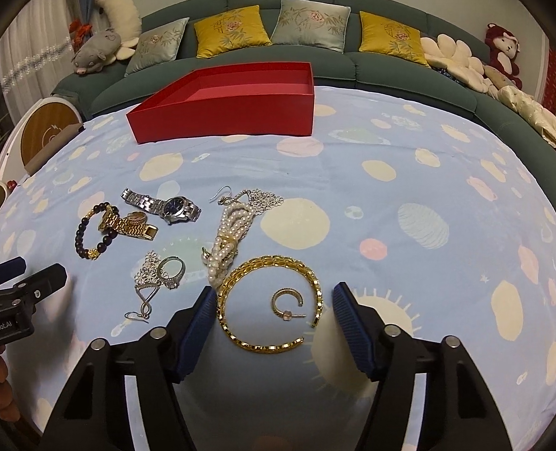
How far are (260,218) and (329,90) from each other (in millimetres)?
329

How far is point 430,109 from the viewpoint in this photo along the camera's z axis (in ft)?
1.107

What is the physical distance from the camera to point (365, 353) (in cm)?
6.8

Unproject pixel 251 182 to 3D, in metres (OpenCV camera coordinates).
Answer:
(-0.022, -0.037, 0.185)

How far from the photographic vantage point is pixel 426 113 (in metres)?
0.315

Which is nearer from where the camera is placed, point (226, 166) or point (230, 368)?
point (230, 368)

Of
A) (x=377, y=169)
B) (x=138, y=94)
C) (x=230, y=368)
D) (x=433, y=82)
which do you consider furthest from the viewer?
(x=138, y=94)

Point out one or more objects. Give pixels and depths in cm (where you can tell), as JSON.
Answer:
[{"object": "silver filigree earring", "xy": [146, 284], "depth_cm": 12.6}, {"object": "small gold hoop earring", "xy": [285, 301]}, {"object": "silver watch", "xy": [168, 206], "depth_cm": 16.4}, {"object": "red box", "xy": [232, 117], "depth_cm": 22.6}, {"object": "planet-print cloth", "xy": [400, 219], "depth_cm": 15.4}, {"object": "dark bead bracelet", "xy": [92, 233]}]

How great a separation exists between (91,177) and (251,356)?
11.64 inches

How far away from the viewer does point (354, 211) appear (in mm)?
160

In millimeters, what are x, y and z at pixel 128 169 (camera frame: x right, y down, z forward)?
(-177, -68, 216)

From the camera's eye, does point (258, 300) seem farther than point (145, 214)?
No

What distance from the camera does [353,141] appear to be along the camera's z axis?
8.97 inches

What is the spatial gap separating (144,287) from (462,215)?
26.6cm

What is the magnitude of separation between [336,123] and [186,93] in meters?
0.299

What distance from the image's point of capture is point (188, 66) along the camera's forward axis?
2.636ft

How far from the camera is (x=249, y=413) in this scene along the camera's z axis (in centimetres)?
7.9

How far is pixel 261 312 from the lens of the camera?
11.5cm
